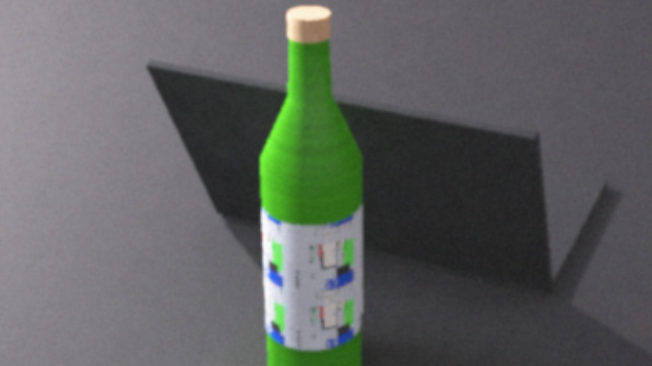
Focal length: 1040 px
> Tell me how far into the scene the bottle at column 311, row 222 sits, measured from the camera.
76.8 centimetres.
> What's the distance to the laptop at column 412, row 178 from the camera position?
88.5 centimetres.
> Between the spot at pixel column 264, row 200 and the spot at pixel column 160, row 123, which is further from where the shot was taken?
The spot at pixel column 160, row 123.
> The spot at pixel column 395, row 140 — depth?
85.1 centimetres.
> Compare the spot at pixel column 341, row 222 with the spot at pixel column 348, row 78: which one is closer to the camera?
The spot at pixel column 341, row 222.
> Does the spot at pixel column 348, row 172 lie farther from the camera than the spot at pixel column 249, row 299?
No.
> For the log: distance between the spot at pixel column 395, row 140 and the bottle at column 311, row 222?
12.4 centimetres.
